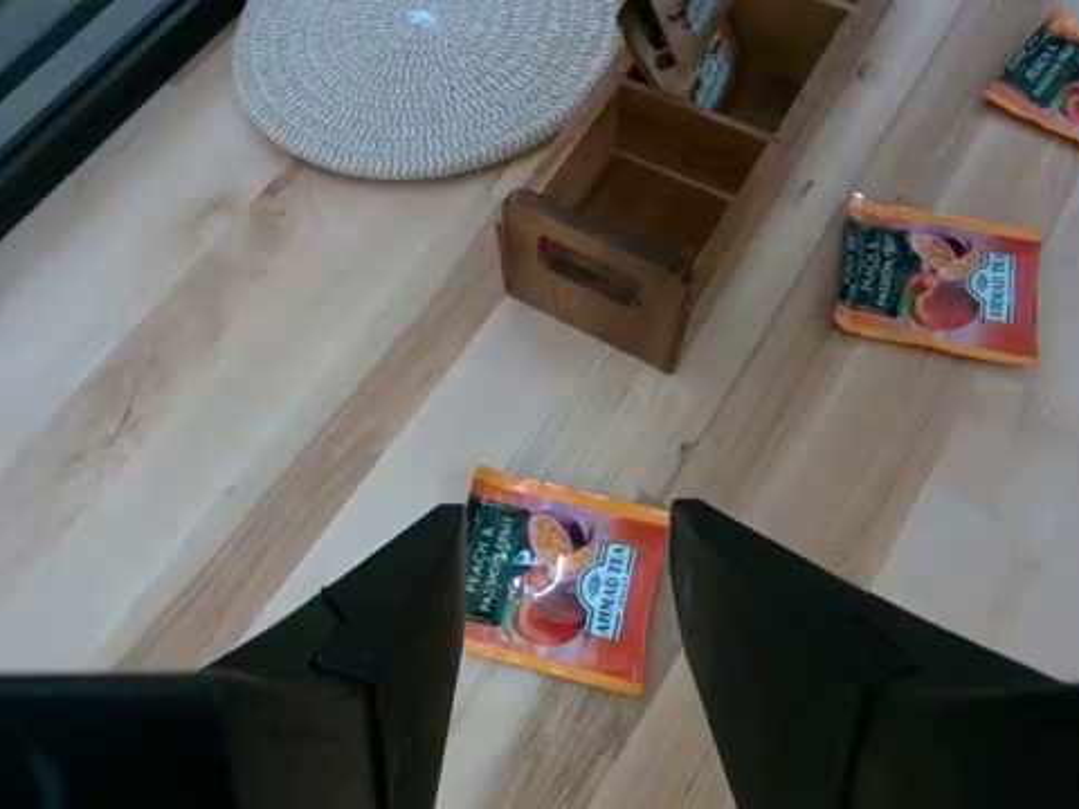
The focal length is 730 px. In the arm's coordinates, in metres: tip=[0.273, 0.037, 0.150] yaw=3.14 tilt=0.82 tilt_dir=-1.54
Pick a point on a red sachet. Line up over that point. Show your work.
Red sachet: pixel (563, 578)
Spot straight below the gripper: (555, 672)
Error right in the image ≈ 0.004 m
Error up in the image ≈ 0.031 m
Image right, in the arm's axes = (cos(yaw), sin(yaw)) = (cos(3.14), sin(3.14)) = (-1.000, 0.002)
Image up, in the arm's axes = (-sin(yaw), cos(yaw)) = (-0.002, -1.000)
Move = error right × image right + error up × image up = 0.004 × (-1.000, 0.002) + 0.031 × (-0.002, -1.000) = (-0.004, -0.031) m
Target = tip + move = (0.273, 0.037) + (-0.004, -0.031) = (0.269, 0.006) m
Distance to move = √((-0.004)² + (-0.031)²) = 0.031 m
Already lined up (within 0.02 m)? 0.031 ≥ 0.02, so no
